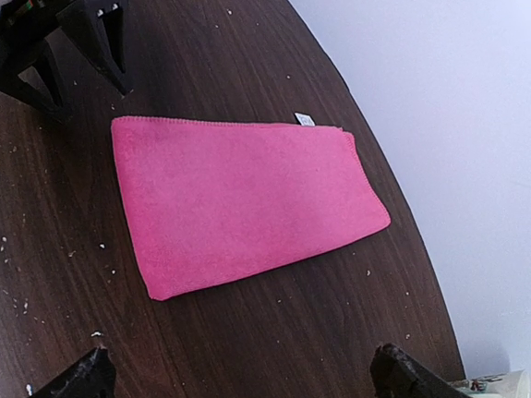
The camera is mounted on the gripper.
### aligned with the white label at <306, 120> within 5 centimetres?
nope

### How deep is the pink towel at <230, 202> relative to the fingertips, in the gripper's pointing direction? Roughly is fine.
19 centimetres

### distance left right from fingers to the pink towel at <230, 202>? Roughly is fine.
1 centimetre left

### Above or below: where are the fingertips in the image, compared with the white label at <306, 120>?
below

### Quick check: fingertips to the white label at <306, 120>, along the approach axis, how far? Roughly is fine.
34 centimetres

